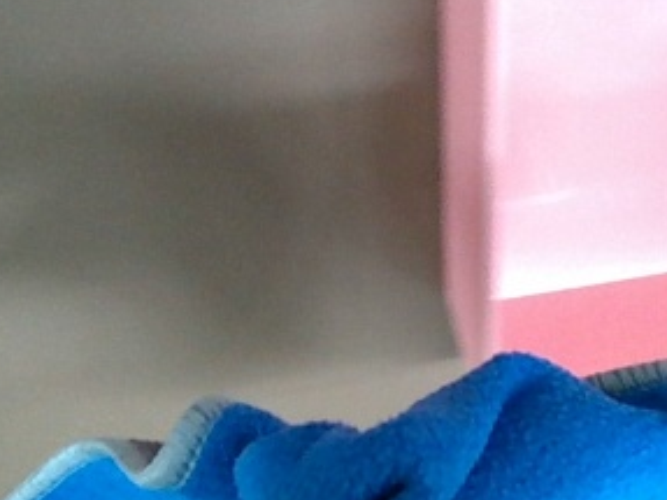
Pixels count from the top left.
depth to the surface at (84,373) (meters): 0.433
depth to the surface at (80,15) (meters): 0.337
depth to the surface at (15,436) (meters): 0.449
depth to the surface at (349,80) (meters): 0.365
depth to the surface at (126,424) (meters): 0.456
depth to the surface at (407,143) (meters): 0.385
depth reading for the surface at (654,82) (meters): 0.382
